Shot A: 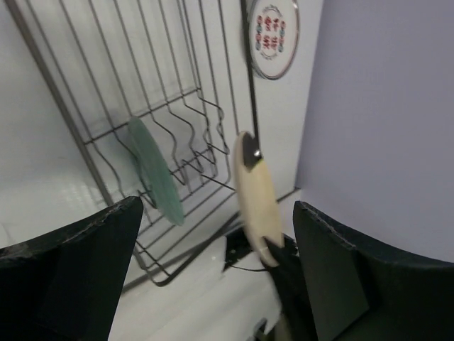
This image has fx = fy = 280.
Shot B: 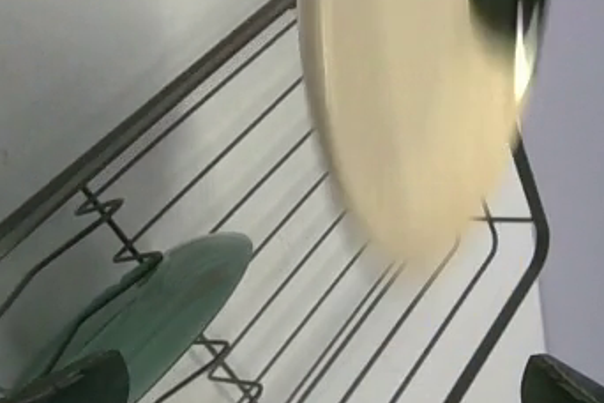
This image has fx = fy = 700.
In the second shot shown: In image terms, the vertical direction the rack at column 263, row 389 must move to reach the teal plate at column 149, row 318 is up.
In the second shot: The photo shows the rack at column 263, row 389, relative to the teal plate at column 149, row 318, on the right.
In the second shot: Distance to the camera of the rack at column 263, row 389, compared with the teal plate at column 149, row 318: farther.
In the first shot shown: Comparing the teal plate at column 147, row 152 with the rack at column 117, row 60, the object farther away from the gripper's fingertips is the rack.
